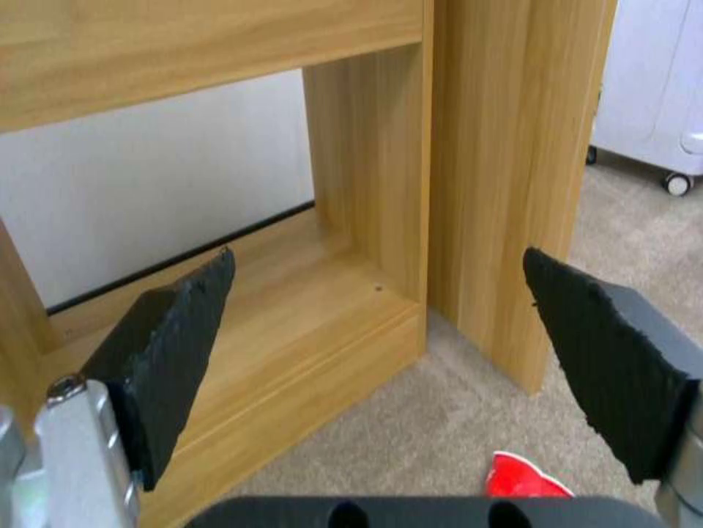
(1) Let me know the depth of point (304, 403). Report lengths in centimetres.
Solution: Looks like 52.1cm.
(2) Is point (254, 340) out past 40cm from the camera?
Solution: Yes
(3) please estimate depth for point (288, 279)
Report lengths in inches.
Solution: It's about 26.1in away.
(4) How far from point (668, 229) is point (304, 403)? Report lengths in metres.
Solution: About 0.908m.
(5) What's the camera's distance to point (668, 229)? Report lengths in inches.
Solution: About 32.7in from the camera.
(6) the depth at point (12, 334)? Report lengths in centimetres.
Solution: Roughly 49.1cm.
